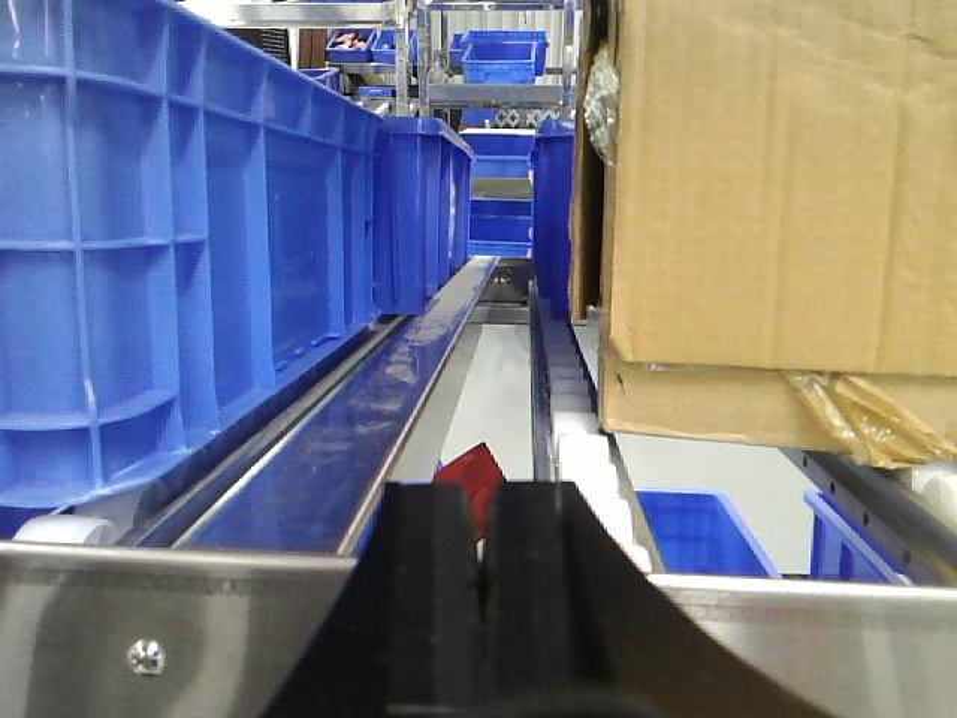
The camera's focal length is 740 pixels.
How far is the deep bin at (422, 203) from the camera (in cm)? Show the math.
Actual size ≈ 16.8 cm
Edge pixels: (419, 310), (426, 118)
Size in pixels = √((426 − 419)² + (310 − 118)²) = 192 px
Depth = focal length × actual size / size in pixels = 740 × 16.8 / 192 = 64.8 cm
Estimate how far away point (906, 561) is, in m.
0.31
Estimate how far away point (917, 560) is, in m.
0.30
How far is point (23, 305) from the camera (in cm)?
22.5
